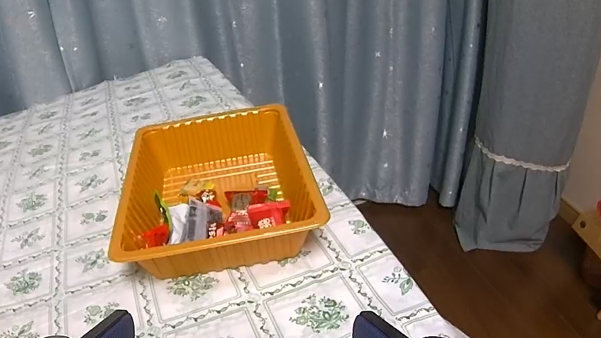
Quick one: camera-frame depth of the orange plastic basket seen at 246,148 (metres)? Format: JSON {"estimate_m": 0.620}
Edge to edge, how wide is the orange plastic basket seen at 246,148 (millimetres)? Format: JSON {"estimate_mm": 214}
